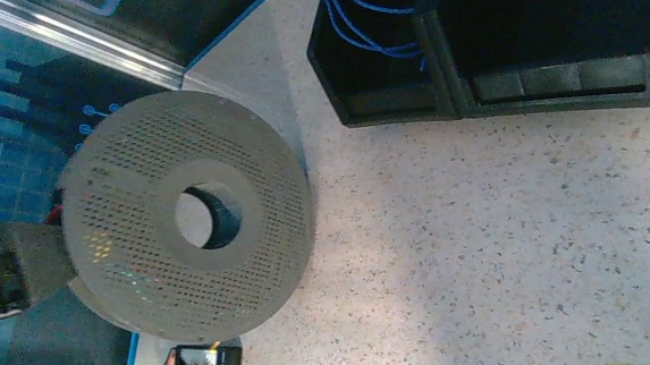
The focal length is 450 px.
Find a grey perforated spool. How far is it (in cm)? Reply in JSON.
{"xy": [170, 143], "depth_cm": 33.8}
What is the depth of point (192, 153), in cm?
34.9
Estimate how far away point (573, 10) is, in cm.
26.2
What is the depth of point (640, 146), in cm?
22.4
